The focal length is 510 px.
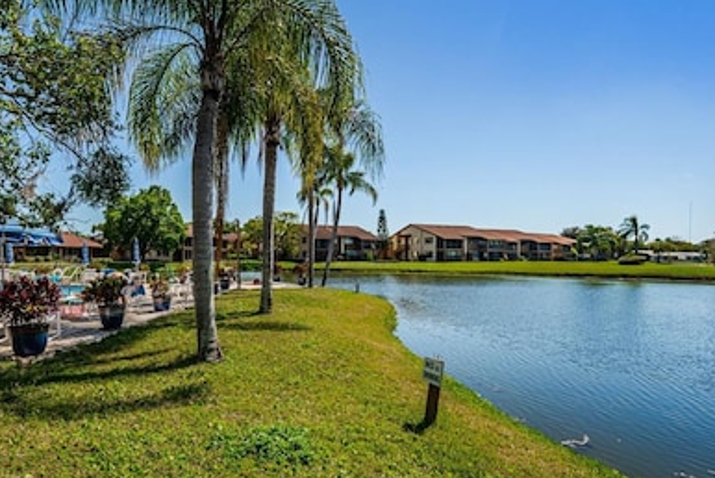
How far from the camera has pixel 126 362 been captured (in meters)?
8.13

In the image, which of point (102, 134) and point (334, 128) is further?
point (334, 128)

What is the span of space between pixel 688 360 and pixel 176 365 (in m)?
14.2

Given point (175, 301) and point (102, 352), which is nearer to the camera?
point (102, 352)

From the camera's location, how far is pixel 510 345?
1657 centimetres

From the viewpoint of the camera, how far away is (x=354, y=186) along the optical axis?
30.9 meters

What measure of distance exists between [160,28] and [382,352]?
7707 millimetres

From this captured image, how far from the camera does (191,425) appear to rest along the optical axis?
5627 millimetres

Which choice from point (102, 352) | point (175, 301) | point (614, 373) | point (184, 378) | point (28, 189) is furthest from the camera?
point (175, 301)

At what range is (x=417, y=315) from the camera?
2277 cm

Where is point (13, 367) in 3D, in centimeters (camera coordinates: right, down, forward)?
(-537, 200, 746)

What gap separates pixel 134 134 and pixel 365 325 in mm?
8640

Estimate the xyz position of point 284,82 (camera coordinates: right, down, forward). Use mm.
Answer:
(-1373, -2850, 9088)

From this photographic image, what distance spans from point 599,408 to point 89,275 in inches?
869

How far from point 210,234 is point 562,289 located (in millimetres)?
37287

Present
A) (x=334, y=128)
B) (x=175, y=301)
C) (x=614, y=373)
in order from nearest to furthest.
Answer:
(x=334, y=128) → (x=614, y=373) → (x=175, y=301)

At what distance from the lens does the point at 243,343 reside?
9.95 metres

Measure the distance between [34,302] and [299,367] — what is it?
14.4 feet

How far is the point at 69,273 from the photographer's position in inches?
921

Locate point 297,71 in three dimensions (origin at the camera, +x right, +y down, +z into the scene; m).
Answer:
(-1.14, -3.05, 9.12)

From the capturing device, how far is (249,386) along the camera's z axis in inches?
286

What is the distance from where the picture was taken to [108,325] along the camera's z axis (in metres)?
11.0

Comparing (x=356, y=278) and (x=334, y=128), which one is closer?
(x=334, y=128)
